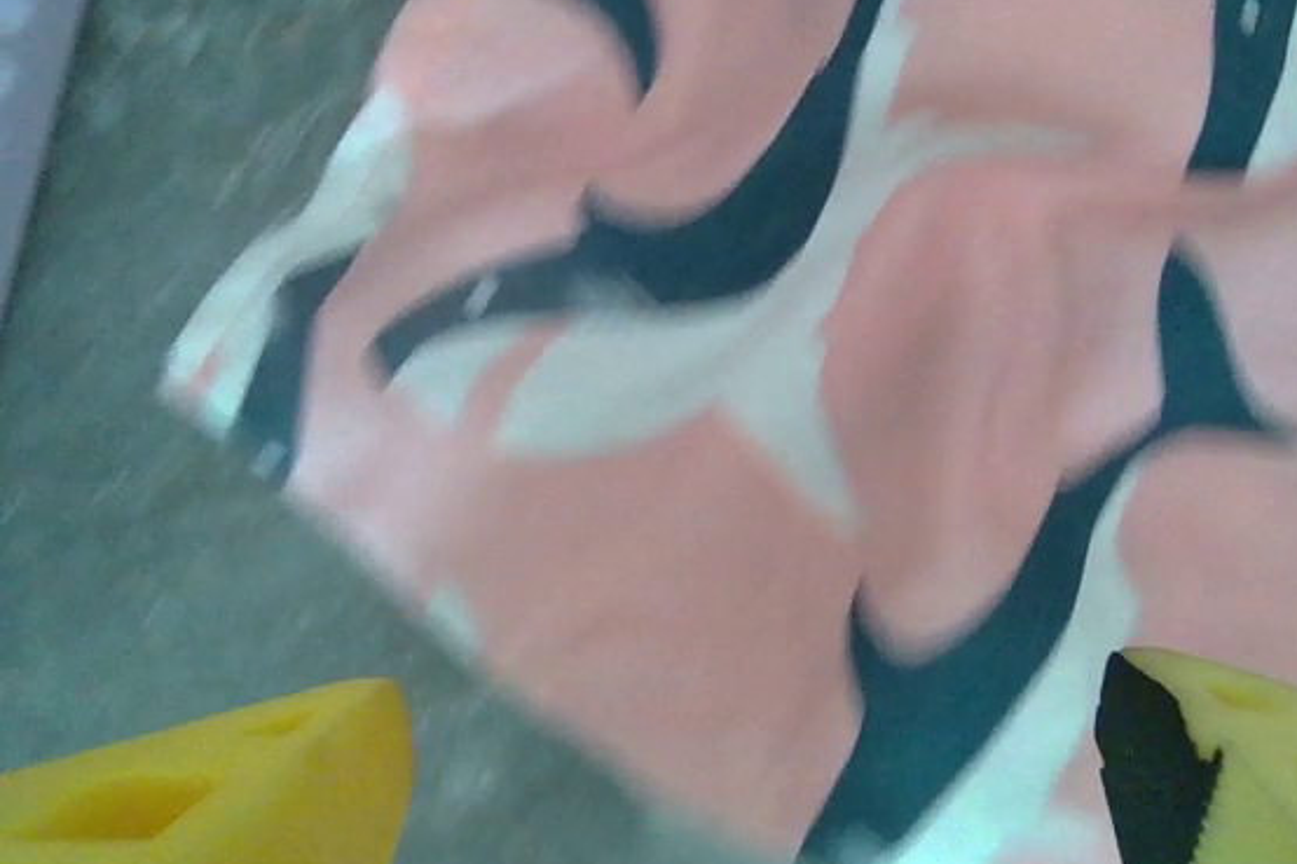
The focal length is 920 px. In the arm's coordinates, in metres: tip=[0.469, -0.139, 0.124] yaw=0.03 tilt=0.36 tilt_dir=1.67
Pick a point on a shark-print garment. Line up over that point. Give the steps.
Shark-print garment: at (886, 261)
Spot straight below the gripper: (767, 471)
Gap right in the picture: about 0.025 m
Gap up in the picture: about 0.045 m
Picture right, in the arm's axes = (cos(yaw), sin(yaw)) = (cos(0.03), sin(0.03)) = (1.000, 0.030)
Picture up, in the arm's axes = (-sin(yaw), cos(yaw)) = (-0.030, 1.000)
Move = gap right * picture right + gap up * picture up = 0.025 * (1.000, 0.030) + 0.045 * (-0.030, 1.000) = (0.024, 0.046) m
Goal = tip + move = (0.469, -0.139) + (0.024, 0.046) = (0.493, -0.093) m
Distance to move = sqrt(0.024^2 + 0.046^2) = 0.052 m
Lined up before moving (within 0.02 m)? 0.052 >= 0.02, so no
